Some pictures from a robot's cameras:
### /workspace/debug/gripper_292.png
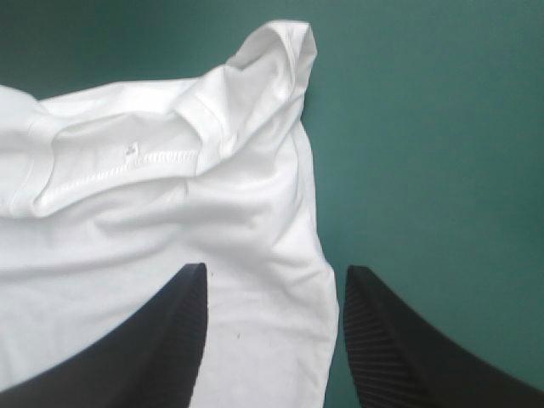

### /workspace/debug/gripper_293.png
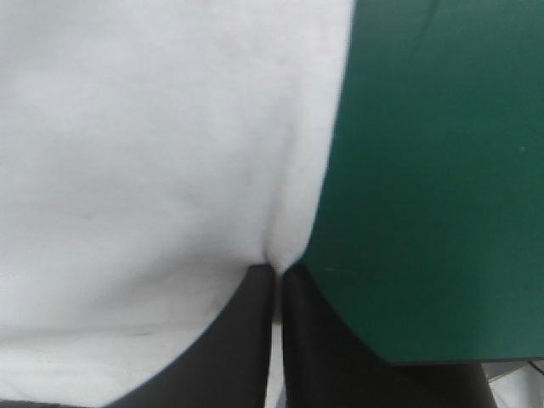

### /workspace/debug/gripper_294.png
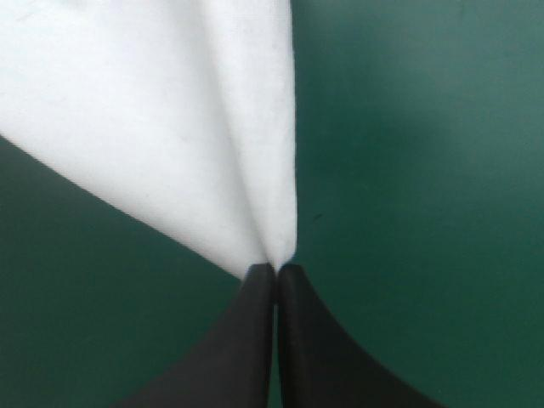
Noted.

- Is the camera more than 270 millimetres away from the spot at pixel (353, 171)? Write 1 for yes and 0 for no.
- 0
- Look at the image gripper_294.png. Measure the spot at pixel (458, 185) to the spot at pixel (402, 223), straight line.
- Approximately 28 millimetres
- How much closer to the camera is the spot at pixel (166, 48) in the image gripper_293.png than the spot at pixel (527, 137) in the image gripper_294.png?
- 85 millimetres
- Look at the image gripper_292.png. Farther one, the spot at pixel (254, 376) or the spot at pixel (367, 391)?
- The spot at pixel (254, 376)
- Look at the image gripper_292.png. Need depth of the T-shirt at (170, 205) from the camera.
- Approximately 328 millimetres
